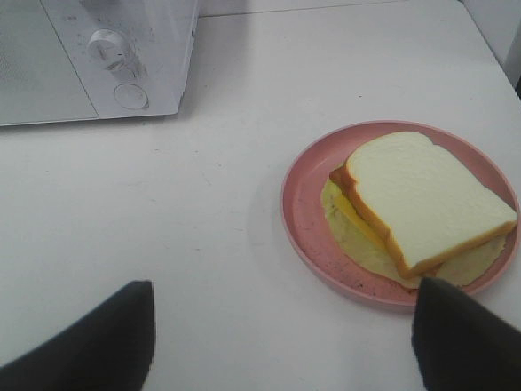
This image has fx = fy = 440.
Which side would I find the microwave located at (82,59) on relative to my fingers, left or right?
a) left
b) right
a

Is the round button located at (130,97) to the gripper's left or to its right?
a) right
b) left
b

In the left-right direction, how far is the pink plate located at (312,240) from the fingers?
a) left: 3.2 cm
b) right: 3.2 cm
b

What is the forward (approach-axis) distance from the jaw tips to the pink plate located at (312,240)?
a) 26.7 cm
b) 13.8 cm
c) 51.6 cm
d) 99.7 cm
a

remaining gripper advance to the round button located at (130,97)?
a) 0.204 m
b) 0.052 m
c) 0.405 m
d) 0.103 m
c

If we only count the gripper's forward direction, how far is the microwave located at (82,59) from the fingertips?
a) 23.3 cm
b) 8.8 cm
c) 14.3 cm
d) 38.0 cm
d

